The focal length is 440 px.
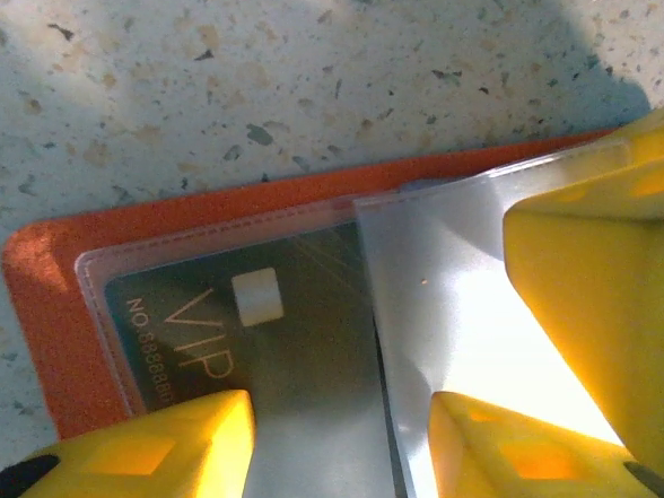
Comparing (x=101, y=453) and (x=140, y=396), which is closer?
(x=101, y=453)

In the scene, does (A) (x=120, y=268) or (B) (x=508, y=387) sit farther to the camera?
(B) (x=508, y=387)

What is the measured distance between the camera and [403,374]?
0.100 metres

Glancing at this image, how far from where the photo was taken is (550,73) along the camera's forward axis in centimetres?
9.6

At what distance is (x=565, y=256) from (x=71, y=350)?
0.281 feet

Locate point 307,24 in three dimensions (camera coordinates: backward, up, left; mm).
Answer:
(-79, 40, 4)

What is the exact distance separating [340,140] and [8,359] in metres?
0.074

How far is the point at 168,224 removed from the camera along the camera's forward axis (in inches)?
3.16

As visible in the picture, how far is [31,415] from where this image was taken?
8.2cm

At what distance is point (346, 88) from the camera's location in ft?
0.276

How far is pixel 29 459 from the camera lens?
0.062 meters

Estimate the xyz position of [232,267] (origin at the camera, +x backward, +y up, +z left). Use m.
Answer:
(-0.084, -0.003, 0.019)

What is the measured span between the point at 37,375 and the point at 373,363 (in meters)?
0.066

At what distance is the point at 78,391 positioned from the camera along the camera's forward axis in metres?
0.083

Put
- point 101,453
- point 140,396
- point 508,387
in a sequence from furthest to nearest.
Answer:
point 508,387, point 140,396, point 101,453

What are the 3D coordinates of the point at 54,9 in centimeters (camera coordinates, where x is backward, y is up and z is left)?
(-6.8, 3.7, 4.3)

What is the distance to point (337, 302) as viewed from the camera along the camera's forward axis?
0.091 meters

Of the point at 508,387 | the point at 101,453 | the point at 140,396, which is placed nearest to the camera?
the point at 101,453

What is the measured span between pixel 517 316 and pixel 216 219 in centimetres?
7.2

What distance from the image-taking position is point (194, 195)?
0.081 metres

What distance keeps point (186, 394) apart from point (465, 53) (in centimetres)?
8.9

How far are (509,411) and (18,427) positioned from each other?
0.092 meters
